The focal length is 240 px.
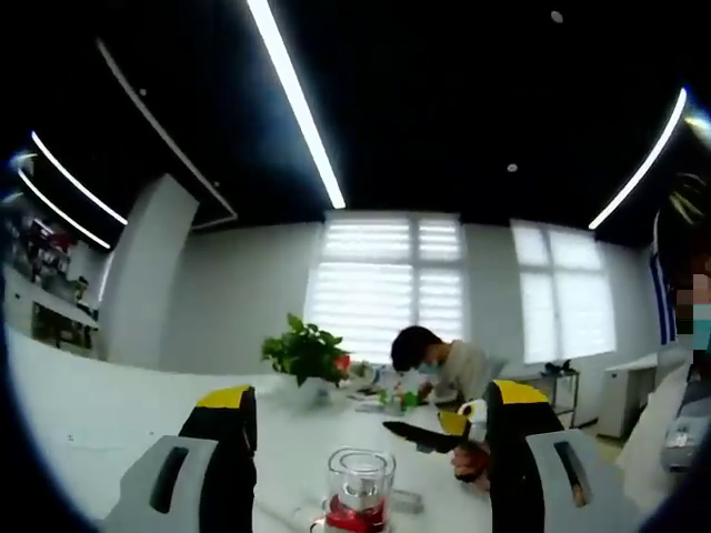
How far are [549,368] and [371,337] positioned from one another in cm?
184.8

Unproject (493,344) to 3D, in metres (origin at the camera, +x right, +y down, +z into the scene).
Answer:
(1.300, 0.657, 2.117)

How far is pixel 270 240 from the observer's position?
289.1cm

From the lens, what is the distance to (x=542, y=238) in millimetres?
2433

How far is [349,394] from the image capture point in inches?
48.44

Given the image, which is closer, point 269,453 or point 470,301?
point 269,453

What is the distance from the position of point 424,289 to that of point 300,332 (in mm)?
1769

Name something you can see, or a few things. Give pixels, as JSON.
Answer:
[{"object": "counter", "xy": [89, 416]}, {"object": "bottle", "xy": [359, 502]}]

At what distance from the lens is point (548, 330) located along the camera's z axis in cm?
204.4

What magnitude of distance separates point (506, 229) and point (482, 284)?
0.86m

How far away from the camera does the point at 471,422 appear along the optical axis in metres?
0.25

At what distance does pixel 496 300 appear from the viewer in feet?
7.48

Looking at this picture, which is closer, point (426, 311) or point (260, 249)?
point (426, 311)

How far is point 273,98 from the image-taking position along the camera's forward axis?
1497 millimetres

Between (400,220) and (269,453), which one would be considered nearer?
(269,453)

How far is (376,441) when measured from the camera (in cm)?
51.4

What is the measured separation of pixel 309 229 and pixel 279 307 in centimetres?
105.0

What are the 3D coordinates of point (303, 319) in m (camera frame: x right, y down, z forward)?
(-0.680, 0.410, 2.435)
